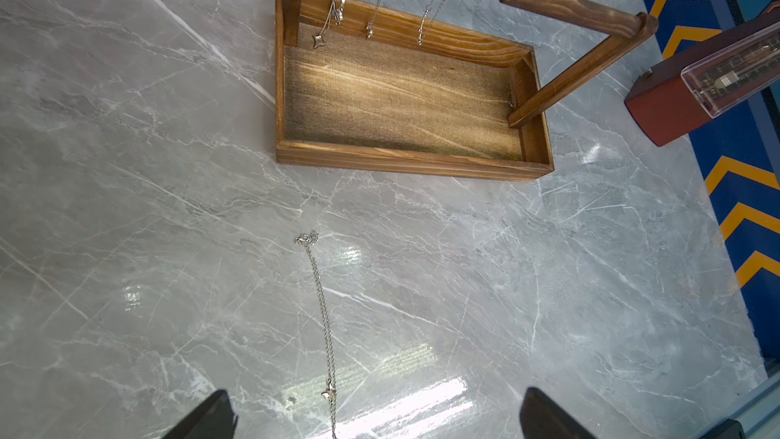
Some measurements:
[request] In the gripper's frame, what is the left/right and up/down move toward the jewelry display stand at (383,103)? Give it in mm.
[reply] It's 6 millimeters right and 63 millimeters up.
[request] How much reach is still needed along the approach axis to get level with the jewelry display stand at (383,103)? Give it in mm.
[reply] Around 285 millimeters forward.
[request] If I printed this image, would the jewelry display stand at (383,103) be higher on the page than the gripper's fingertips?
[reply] Yes.
